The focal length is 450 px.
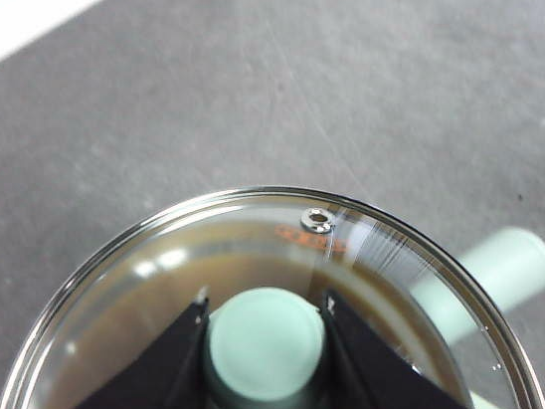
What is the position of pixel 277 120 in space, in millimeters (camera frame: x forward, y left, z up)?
(437, -5, 81)

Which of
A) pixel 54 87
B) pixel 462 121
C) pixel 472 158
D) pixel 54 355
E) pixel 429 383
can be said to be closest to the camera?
pixel 429 383

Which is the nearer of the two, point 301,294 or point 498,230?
point 301,294

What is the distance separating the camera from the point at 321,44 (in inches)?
20.05

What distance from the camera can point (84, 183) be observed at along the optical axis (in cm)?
39.1

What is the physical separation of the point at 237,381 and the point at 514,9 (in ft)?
1.970

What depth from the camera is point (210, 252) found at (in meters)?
0.165

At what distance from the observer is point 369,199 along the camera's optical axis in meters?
0.378

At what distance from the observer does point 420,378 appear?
0.079m

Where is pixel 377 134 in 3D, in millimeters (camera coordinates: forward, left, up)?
(422, -98, 65)

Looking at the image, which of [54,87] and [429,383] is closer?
[429,383]

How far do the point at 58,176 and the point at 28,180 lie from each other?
26 millimetres

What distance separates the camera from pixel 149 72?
483 millimetres

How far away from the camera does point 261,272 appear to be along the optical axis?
0.161m

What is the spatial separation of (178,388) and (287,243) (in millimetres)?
89

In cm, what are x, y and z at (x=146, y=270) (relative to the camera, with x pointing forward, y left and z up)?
(16.0, 4.5, -2.3)

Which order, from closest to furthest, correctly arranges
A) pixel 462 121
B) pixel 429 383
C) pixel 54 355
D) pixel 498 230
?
pixel 429 383 → pixel 54 355 → pixel 498 230 → pixel 462 121

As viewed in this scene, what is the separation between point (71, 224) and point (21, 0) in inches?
11.80

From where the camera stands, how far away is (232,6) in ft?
1.840

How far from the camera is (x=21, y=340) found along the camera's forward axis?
1.009 ft

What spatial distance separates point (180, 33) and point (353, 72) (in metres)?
0.208

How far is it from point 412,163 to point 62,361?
331 mm

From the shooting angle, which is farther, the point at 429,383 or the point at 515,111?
the point at 515,111
